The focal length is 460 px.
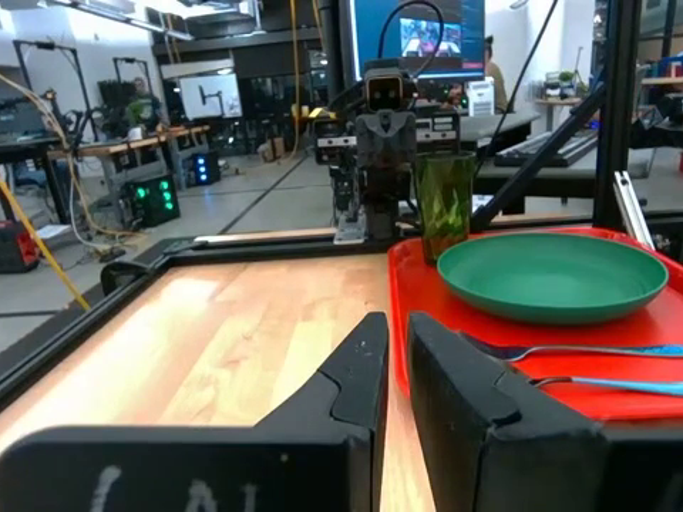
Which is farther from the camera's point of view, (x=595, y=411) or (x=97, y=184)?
(x=97, y=184)

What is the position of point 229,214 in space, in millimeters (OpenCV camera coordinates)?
(-1082, -407, 4526)

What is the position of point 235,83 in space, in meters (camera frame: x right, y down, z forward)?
(-1.243, -2.031, 5.468)

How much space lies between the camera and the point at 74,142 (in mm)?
4026

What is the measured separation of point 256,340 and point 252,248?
0.312 meters

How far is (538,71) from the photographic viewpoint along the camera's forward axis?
472.3 cm

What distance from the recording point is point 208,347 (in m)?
0.513

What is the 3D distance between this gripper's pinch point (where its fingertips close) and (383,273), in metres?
0.570

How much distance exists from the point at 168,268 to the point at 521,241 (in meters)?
0.555

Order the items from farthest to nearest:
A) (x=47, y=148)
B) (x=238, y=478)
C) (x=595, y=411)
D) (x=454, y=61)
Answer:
(x=47, y=148), (x=454, y=61), (x=595, y=411), (x=238, y=478)

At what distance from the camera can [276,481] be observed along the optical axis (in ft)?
0.118

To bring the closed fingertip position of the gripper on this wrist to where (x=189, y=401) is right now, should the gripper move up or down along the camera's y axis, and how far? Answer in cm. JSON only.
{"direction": "down", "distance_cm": 11.2}

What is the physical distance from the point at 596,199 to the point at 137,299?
0.723m

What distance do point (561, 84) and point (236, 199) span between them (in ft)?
11.554

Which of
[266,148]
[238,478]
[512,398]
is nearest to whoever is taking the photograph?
[238,478]

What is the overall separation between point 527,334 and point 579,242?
0.223 m

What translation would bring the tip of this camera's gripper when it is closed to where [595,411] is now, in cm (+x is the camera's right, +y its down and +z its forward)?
(17.6, 9.6, 22.5)

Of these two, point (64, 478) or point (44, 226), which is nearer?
point (64, 478)

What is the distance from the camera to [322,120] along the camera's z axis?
58.2cm

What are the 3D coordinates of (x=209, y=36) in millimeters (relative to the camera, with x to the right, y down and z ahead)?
(-1523, -2548, 5395)

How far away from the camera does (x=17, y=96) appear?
455.8 cm

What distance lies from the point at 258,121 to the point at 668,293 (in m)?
5.560

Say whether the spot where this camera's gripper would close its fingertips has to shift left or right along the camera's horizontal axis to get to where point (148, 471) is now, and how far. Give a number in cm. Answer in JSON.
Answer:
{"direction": "left", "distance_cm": 2.9}

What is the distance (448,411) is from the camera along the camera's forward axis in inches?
3.00

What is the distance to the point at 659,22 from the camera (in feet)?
15.268

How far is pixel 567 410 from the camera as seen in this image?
60 millimetres

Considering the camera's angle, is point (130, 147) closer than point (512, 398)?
No
